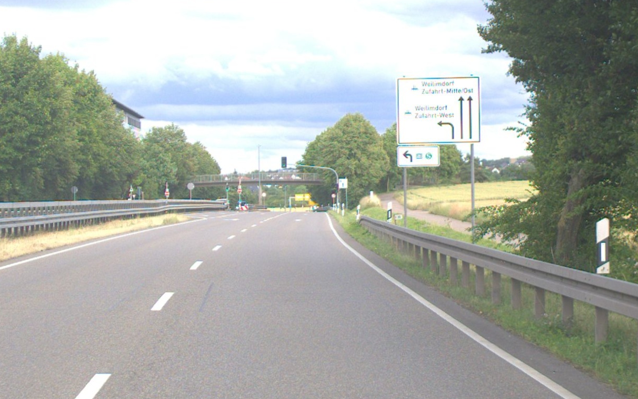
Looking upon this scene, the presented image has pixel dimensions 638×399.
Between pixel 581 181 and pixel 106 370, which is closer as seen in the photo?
pixel 106 370

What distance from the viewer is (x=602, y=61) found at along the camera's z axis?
33.2m

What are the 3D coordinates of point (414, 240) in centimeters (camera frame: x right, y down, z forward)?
(243, 103, 4602)

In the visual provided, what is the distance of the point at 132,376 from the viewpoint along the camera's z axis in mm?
14664

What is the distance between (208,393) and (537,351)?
4.78 metres

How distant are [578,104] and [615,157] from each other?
1.94 m

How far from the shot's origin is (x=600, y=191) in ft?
96.3

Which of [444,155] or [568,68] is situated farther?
[444,155]

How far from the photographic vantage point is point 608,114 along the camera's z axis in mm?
33188

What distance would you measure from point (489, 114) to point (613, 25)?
2173cm

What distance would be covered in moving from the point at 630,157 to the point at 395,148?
69.1 feet

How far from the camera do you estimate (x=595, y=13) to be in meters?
33.9

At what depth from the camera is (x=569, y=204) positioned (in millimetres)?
35010

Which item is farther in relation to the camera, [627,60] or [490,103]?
[490,103]

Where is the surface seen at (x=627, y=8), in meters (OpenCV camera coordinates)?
(5.90, -3.63, 34.75)

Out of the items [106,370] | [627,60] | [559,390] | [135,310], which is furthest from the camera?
[627,60]

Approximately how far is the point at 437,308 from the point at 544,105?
1613 centimetres

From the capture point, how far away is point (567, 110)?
36.6 metres

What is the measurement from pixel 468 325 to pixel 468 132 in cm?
3417

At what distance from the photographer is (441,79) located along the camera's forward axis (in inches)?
2134

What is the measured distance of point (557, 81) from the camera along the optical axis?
38504mm

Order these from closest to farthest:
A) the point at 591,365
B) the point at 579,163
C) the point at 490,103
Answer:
the point at 591,365, the point at 579,163, the point at 490,103

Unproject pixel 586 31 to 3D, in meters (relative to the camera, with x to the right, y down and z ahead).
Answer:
(4.71, -2.93, 31.97)
